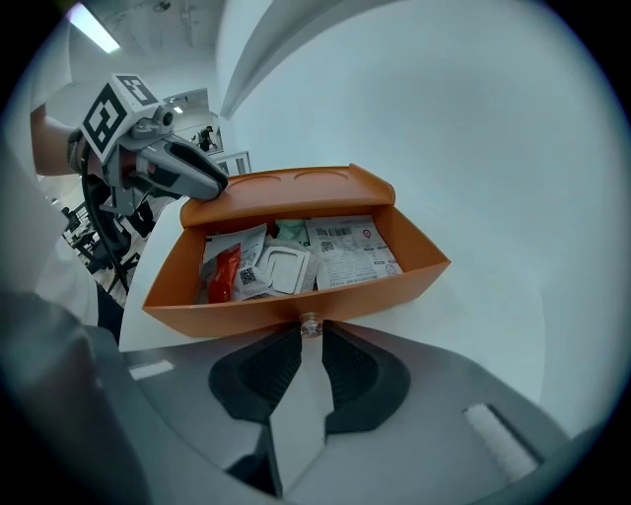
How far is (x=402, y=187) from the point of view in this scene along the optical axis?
36.2 cm

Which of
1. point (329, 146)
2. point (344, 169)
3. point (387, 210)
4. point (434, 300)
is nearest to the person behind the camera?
point (434, 300)

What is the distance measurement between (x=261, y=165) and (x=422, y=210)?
1.531 meters

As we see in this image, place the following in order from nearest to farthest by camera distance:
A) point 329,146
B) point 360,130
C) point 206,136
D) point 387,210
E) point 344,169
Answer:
point 387,210 < point 344,169 < point 360,130 < point 329,146 < point 206,136

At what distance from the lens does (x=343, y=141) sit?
0.462 metres

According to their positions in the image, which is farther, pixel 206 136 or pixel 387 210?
pixel 206 136

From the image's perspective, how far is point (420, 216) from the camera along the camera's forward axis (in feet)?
0.941

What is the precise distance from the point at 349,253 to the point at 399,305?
7.7 cm

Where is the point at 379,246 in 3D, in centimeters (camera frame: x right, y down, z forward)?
(7.7, -0.5, 17.2)

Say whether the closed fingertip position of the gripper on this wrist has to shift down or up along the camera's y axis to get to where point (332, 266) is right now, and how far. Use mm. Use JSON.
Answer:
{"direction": "up", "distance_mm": 36}

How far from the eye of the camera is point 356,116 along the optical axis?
369mm

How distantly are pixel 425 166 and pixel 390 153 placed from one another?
107 millimetres

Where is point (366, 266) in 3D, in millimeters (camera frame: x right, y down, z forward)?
(54, 18, 154)

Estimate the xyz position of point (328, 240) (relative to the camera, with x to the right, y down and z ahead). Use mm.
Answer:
(15, -11, 167)

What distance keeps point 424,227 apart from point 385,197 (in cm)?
16.6

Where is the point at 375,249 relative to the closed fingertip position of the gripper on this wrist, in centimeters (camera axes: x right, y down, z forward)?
(7.8, -5.4, 6.2)

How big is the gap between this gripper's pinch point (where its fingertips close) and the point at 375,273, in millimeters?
86

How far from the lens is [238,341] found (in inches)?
2.61

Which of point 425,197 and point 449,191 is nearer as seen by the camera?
point 449,191

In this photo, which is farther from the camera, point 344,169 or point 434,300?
point 344,169

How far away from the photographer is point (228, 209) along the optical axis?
5.58 inches

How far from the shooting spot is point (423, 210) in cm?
31.0

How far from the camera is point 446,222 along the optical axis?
26.9cm

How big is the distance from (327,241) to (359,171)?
0.136 m

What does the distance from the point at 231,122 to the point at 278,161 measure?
244.9 cm

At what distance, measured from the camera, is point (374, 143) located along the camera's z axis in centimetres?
37.3

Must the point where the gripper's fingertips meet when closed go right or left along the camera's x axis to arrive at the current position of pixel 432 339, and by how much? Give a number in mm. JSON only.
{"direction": "right", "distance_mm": 116}
